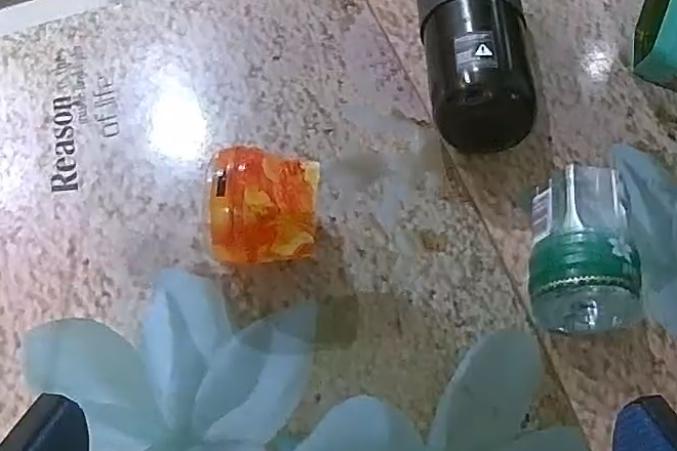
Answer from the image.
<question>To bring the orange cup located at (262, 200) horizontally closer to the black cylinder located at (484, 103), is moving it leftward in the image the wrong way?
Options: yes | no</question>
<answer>yes</answer>
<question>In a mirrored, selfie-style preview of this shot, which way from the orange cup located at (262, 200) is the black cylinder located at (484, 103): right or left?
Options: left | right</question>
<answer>left</answer>
